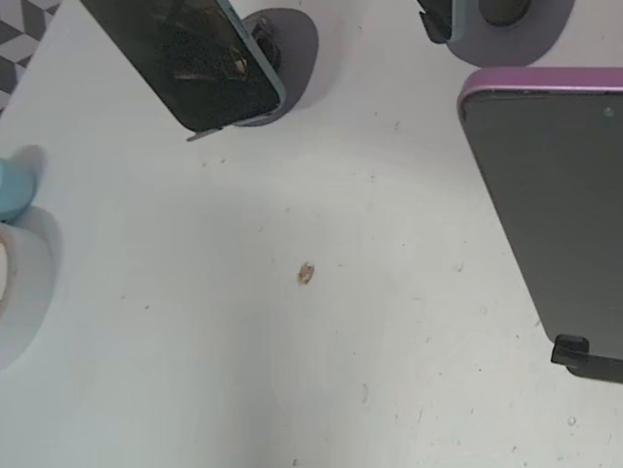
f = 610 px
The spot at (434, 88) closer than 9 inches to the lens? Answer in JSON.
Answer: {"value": false}
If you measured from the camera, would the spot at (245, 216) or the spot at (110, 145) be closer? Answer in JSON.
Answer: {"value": "spot at (245, 216)"}
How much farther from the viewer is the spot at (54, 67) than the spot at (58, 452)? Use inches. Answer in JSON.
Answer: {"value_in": 4.9}
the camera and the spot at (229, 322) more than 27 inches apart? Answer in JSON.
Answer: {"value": false}
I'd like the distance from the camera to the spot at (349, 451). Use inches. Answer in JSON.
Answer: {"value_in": 12.8}
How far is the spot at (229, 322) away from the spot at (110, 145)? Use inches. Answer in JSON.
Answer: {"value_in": 6.9}
